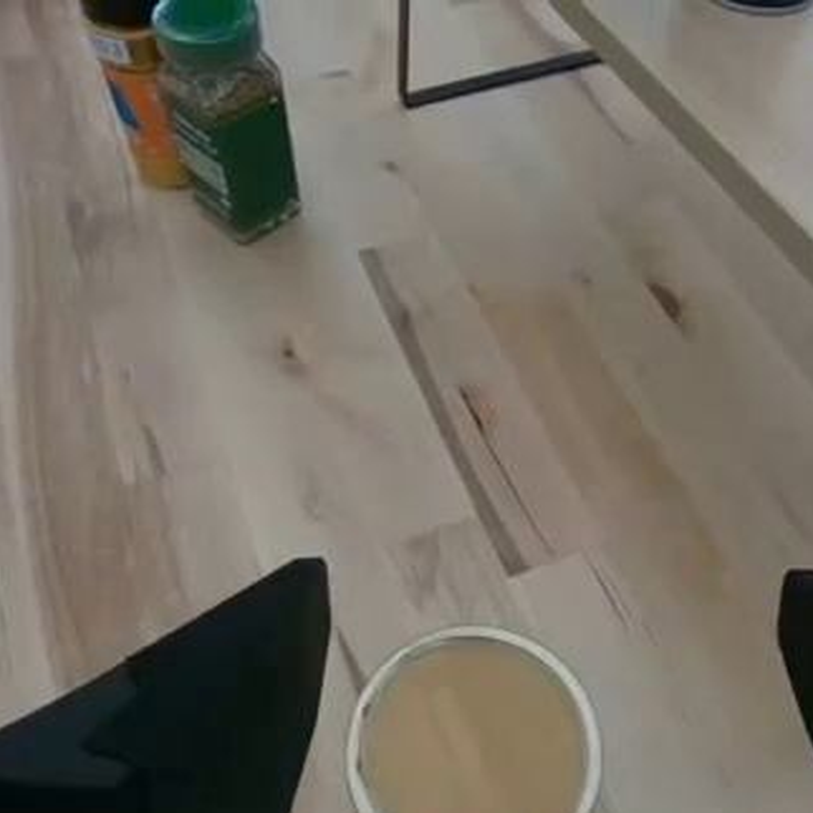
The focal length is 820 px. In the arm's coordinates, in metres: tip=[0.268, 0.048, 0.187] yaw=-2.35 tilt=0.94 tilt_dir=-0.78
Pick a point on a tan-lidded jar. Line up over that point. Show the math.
Tan-lidded jar: pixel (470, 751)
Spot straight below the gripper: (529, 764)
Gap right in the image ≈ -0.013 m
Gap up in the image ≈ 0.003 m
Image right, in the arm's axes = (cos(yaw), sin(yaw)) = (cos(-2.35), sin(-2.35)) = (-0.703, -0.711)
Image up, in the arm's axes = (-sin(yaw), cos(yaw)) = (0.711, -0.703)
Move = gap right · image right + gap up · image up = -0.013 · (-0.703, -0.711) + 0.003 · (0.711, -0.703) = (0.011, 0.007) m
New position = tip + move = (0.268, 0.048) + (0.011, 0.007) = (0.279, 0.055) m
Distance to move = √(0.011² + 0.007²) = 0.013 m
Lined up before the move (within 0.02 m)? 0.013 < 0.02, so yes
